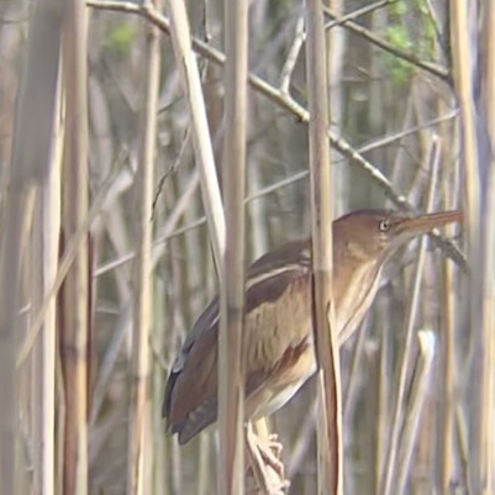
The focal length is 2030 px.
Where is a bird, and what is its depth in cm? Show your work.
Position in the image: (287, 317)
Edges: (164, 424), (452, 211)
Apparent size = √((452 - 164)² + (424 - 211)²) = 358 px
Actual size ≈ 27.0 cm
Distance from the camera = focal length × actual size / apparent size = 2030 × 27.0 / 358 = 153.1 cm
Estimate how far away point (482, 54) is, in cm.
110.1
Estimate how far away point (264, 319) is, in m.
1.539
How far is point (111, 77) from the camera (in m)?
1.644
